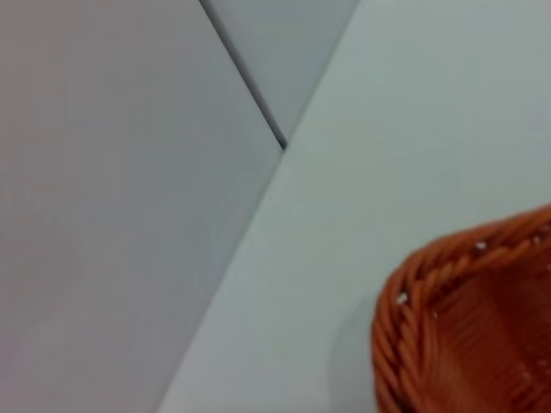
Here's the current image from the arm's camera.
Between the spot at <283, 165> and the spot at <116, 403>, the one lying at greater depth is the spot at <283, 165>.
The distance from the camera to the spot at <308, 353> is 375mm.
The spot at <255, 108> appears at a camera distance of 394mm.
Between the spot at <301, 241> and the spot at <53, 340>, the greater distance from the camera belongs to the spot at <301, 241>.
The picture puts the spot at <317, 329> at a depth of 379mm.
Straight-line distance, the spot at <116, 403> to the spot at <255, 108>: 152mm.
